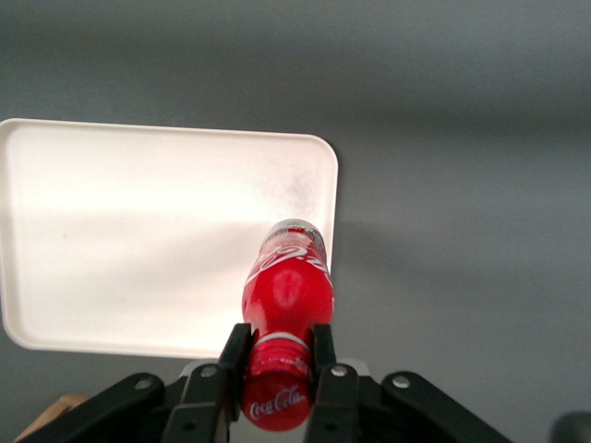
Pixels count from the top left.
Estimate the distance from the camera to the spot at (228, 331). Use a full sentence.
Seen from the camera, the spot at (228, 331) lies at a depth of 430 mm.
Range to the spot at (572, 114)? Use a full sentence.
From the viewpoint of this photo, the spot at (572, 114) is 390 mm away.
Give me the depth of the cream tray @ (138, 239). Use a full sentence.
From the look of it, the cream tray @ (138, 239) is 410 mm from the camera.
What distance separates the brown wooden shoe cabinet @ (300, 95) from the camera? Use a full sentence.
No brown wooden shoe cabinet in view, so I can't say.
